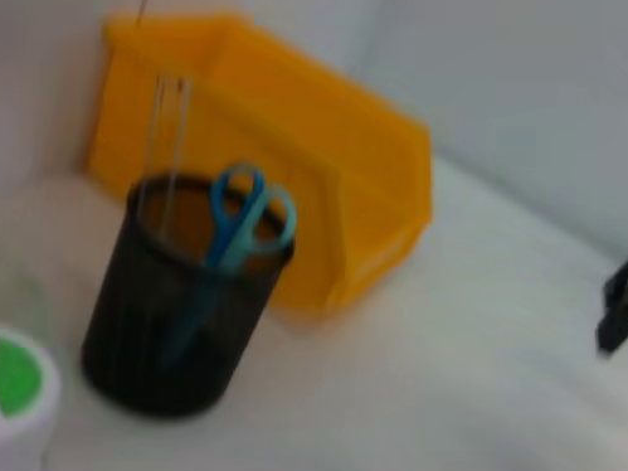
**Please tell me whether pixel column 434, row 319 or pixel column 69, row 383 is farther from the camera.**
pixel column 434, row 319

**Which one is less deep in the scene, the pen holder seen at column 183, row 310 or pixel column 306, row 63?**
the pen holder seen at column 183, row 310

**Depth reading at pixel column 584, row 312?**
66.5 centimetres

